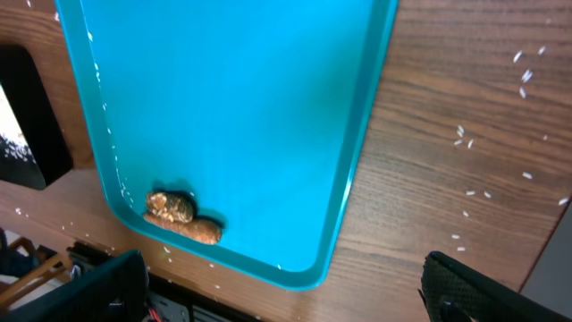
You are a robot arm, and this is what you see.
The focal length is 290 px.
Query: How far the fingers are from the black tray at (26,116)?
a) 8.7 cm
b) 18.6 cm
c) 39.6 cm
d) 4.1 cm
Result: c
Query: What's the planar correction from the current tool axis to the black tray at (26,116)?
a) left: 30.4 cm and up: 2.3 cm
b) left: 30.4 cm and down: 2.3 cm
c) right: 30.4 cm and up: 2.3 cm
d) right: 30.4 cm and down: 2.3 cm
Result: b
